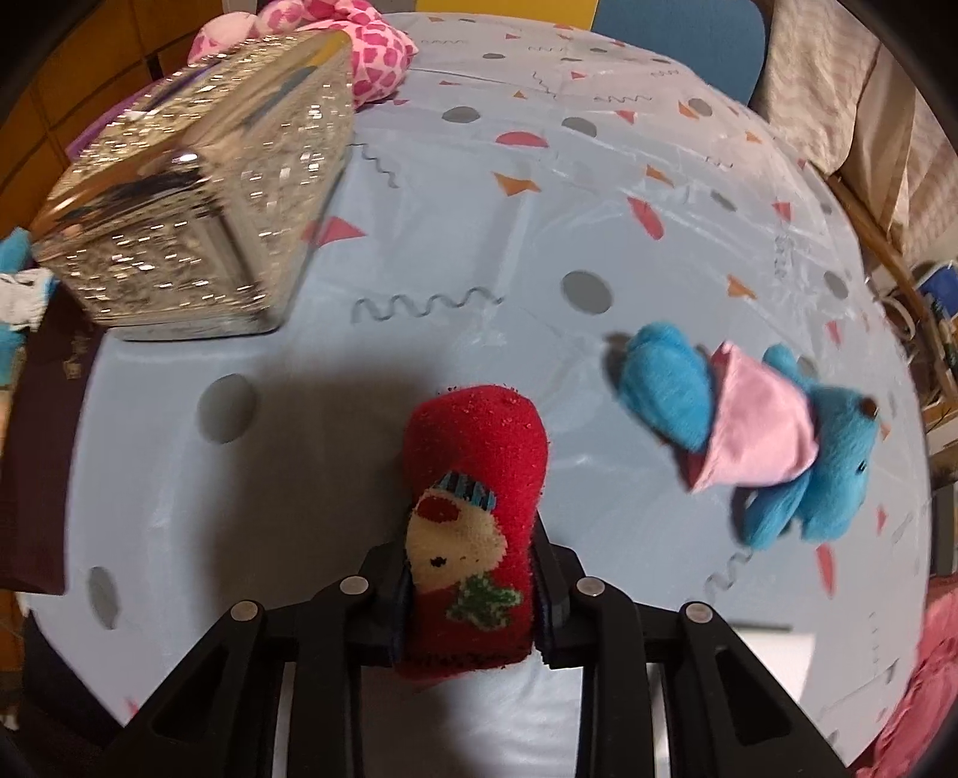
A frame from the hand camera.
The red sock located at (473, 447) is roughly 1.2 inches across.
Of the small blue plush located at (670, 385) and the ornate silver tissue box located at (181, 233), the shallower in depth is the ornate silver tissue box.
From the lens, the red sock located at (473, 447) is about 3.8 inches away.
